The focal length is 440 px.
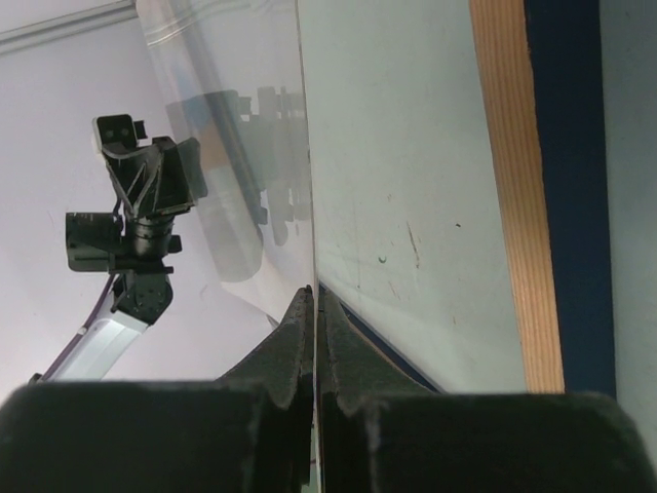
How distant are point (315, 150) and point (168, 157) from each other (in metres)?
0.245

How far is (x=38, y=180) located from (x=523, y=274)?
1.009m

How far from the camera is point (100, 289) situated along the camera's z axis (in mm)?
957

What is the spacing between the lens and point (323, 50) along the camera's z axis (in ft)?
0.709

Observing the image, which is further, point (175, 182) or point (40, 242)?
point (40, 242)

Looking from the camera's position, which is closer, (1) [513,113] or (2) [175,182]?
(1) [513,113]

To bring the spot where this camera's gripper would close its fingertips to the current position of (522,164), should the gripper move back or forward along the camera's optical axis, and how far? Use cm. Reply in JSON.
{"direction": "back", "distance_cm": 4.8}

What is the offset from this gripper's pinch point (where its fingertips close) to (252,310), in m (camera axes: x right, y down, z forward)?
(-0.185, 0.141, 0.939)

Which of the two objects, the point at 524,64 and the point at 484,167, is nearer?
the point at 524,64

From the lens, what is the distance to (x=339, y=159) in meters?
0.256

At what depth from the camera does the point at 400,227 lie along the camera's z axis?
21.9cm

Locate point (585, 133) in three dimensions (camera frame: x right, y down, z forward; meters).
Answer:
(0.057, -0.025, 0.099)

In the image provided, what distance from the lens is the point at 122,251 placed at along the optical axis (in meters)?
0.532

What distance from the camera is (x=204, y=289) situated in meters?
1.037

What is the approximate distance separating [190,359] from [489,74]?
106.4cm

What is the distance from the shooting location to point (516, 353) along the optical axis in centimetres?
17.4

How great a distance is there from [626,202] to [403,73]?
0.299 feet

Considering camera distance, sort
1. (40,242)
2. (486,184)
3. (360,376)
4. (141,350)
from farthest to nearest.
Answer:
1. (141,350)
2. (40,242)
3. (486,184)
4. (360,376)

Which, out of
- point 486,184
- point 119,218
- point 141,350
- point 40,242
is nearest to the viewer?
point 486,184

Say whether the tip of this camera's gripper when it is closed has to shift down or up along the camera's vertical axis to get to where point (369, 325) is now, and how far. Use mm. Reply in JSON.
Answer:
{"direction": "down", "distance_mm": 43}

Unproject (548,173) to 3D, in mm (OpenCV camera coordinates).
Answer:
(48, -16, 97)

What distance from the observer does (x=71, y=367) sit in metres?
0.570

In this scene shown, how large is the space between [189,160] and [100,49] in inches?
23.88

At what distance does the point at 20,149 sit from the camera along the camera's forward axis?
863 millimetres

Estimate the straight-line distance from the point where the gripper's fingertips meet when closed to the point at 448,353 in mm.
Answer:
112

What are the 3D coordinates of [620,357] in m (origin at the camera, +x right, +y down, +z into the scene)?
(0.083, 0.032, 0.126)

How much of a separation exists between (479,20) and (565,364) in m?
0.089
